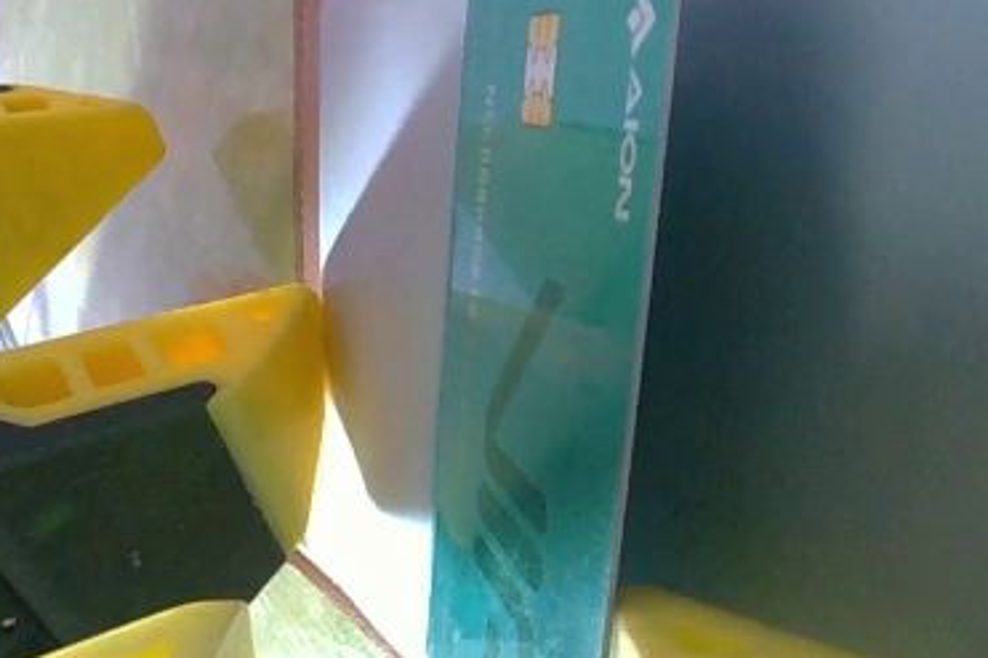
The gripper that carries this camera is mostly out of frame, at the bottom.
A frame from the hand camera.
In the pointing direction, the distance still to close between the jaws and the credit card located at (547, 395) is 0.017 m.
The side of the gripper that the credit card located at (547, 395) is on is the right.
